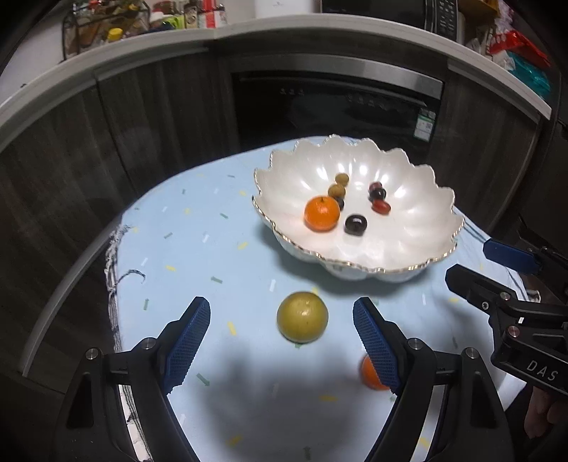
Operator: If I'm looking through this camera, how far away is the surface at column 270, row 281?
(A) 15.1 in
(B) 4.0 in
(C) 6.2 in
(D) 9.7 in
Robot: (D) 9.7 in
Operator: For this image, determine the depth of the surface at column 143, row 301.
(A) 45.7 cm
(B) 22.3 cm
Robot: (B) 22.3 cm
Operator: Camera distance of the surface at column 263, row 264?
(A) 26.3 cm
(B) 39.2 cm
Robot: (A) 26.3 cm
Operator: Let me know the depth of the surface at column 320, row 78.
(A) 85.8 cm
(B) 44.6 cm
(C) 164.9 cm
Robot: (B) 44.6 cm
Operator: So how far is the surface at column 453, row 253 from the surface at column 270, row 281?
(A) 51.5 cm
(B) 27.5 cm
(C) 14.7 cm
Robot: (B) 27.5 cm
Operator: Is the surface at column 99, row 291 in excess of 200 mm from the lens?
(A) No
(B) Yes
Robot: (B) Yes
